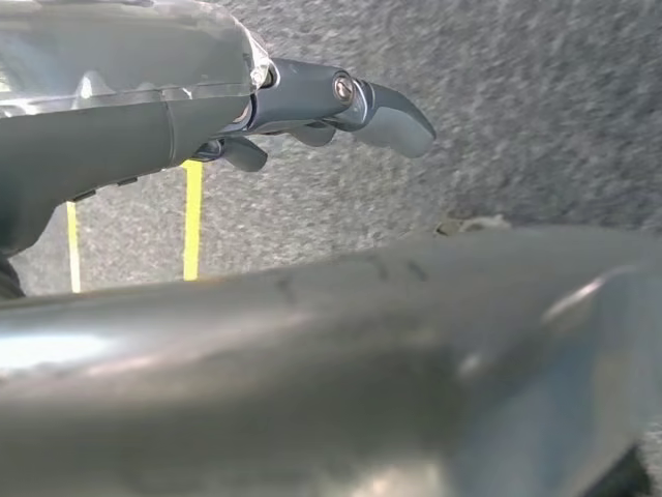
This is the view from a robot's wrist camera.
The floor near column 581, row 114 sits 22.9 cm from the camera.
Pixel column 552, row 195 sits 24.2 cm from the camera.
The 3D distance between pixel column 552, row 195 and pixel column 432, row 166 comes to 7.4 cm.
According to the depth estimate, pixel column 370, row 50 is 30.6 cm from the camera.
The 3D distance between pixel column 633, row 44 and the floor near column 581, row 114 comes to 3.6 cm.
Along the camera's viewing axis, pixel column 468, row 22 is 26.2 cm out.
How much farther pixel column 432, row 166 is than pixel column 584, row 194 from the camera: 5.4 cm.
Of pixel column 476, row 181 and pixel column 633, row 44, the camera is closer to pixel column 633, row 44.
